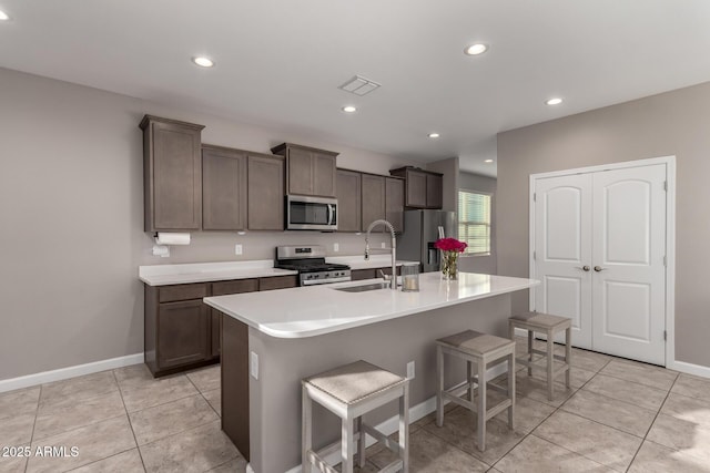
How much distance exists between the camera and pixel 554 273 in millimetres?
4102

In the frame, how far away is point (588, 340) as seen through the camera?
12.6 ft

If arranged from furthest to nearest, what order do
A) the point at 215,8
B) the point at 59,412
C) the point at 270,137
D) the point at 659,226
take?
the point at 270,137 > the point at 659,226 > the point at 59,412 > the point at 215,8

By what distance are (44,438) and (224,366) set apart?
126 centimetres

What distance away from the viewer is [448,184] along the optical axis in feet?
20.0

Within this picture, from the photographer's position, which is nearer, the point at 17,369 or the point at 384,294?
the point at 384,294

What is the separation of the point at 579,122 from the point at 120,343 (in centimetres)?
542

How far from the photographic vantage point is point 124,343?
11.0 ft

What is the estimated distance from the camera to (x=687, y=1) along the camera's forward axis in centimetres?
202

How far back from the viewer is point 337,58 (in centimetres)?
266

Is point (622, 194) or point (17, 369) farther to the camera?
point (622, 194)

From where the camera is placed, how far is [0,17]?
2156 millimetres

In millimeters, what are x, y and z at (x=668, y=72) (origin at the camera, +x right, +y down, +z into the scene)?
(2678, -1403, 2906)

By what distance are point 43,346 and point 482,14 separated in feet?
14.2

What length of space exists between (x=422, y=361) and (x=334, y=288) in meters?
0.82

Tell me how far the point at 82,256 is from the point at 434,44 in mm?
3542

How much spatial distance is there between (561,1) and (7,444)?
4310 millimetres

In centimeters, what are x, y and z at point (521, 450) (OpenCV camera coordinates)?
(100, 128, 204)

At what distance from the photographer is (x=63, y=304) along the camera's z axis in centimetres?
307

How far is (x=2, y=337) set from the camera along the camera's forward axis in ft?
9.26

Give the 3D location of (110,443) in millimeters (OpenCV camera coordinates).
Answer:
(-1521, 1290, 2115)

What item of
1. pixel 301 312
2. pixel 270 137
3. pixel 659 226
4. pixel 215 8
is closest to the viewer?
pixel 301 312
